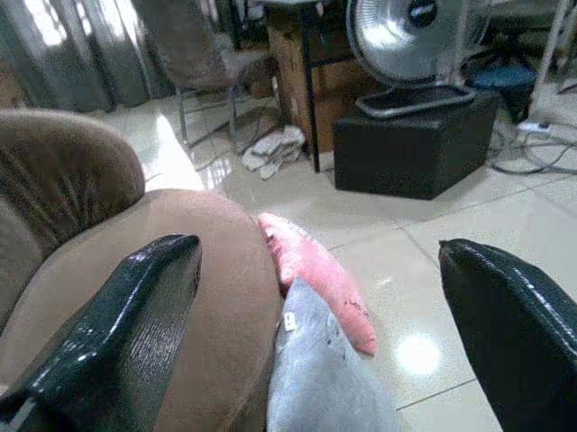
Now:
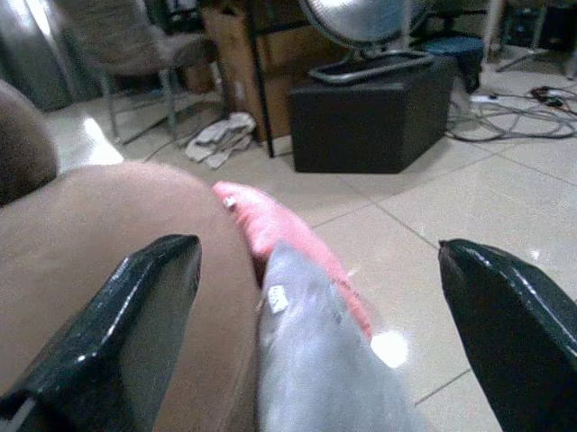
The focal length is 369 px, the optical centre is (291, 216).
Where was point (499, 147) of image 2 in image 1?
[538, 181]
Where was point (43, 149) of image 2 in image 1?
[134, 174]
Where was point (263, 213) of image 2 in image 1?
[291, 248]
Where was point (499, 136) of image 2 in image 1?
[541, 169]
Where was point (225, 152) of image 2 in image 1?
[276, 163]
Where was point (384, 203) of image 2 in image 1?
[411, 229]
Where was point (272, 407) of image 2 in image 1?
[273, 398]
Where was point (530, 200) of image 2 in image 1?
[551, 241]
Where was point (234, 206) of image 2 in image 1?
[272, 237]
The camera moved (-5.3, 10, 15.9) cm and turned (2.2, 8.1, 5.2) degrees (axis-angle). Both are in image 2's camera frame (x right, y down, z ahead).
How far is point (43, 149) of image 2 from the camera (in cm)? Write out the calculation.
Same point in image 1: (134, 174)
Lens distortion: small
Without the rotation = (134, 174) rotated by (-2.2, -8.1, -5.2) degrees = (66, 204)
Parallax in y = 204 - 149 = 55 px
Pixels from centre = 204 - 216 = -12 px
Depth = (focal length * move down - pixels from centre * move ahead) / parallax = (369 * 10 - (-12) * 15.9) / 55 = (3690 - (-190.8)) / 55 = 3880.8 / 55 = 70.6 cm
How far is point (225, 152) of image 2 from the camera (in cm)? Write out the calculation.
Same point in image 1: (276, 163)
Lens distortion: small
Without the rotation = (276, 163) rotated by (-2.2, -8.1, -5.2) degrees = (219, 181)
Parallax in y = 181 - 152 = 29 px
Pixels from centre = 181 - 216 = -35 px
Depth = (focal length * move down - pixels from centre * move ahead) / parallax = (369 * 10 - (-35) * 15.9) / 29 = (3690 - (-556.5)) / 29 = 4246.5 / 29 = 146.4 cm
